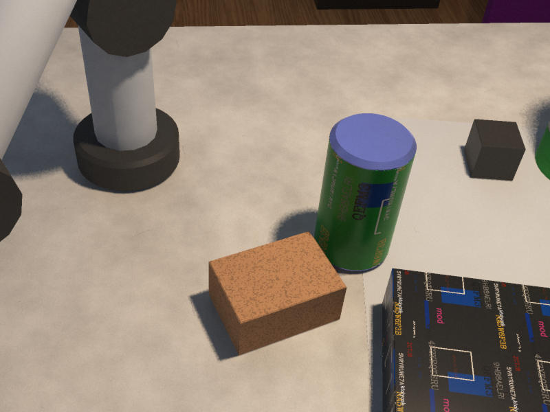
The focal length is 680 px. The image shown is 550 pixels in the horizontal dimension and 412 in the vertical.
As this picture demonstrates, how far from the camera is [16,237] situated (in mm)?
579

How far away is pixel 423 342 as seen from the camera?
47.4 centimetres

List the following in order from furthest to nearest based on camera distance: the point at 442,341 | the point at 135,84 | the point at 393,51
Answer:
1. the point at 393,51
2. the point at 135,84
3. the point at 442,341

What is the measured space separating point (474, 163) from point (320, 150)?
0.151 m

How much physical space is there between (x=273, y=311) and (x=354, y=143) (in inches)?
5.37

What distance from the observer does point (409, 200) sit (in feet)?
2.107

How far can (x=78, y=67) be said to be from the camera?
762 mm

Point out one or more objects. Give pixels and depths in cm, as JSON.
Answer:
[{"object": "can", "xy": [363, 189], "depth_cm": 50.5}, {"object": "cube", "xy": [493, 150], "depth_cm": 64.4}, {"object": "box", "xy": [275, 291], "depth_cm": 50.2}]

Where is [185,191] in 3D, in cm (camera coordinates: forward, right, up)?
(63.1, -8.3, 1.3)

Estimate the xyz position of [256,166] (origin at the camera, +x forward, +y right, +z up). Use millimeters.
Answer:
(663, -18, 39)

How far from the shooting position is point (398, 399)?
1.447 ft

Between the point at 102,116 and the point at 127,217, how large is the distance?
91mm

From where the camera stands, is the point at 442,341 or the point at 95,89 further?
the point at 95,89

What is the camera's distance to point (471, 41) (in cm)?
85.7

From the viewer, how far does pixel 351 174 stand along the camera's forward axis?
0.500m

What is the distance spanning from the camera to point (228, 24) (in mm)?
2462

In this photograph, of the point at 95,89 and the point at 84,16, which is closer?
the point at 84,16

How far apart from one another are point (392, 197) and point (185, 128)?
267 mm
